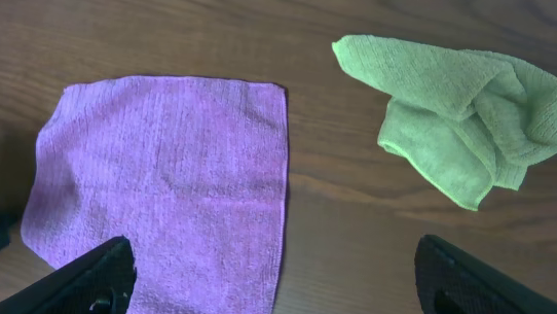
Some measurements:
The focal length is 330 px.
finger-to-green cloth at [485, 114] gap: 0.330 metres
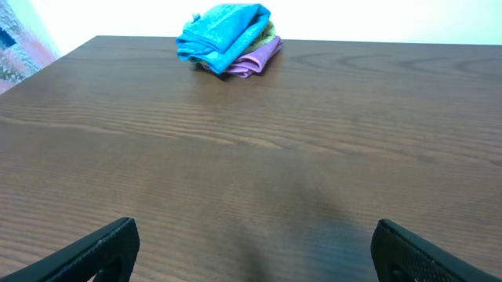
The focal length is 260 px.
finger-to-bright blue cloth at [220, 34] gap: 0.370 metres
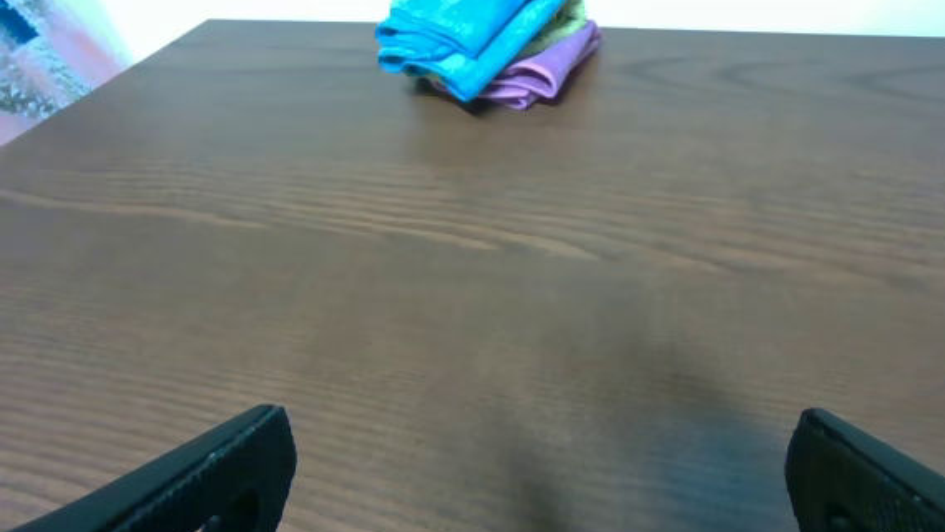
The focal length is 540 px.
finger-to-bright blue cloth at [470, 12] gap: 0.373 metres
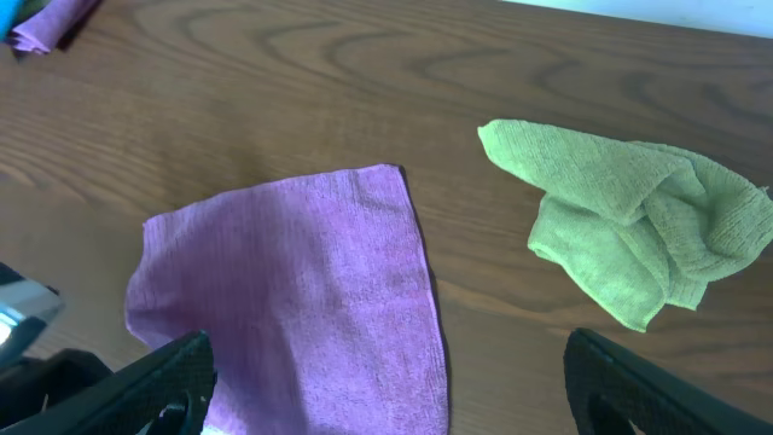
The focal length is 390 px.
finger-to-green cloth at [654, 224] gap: 0.343 metres
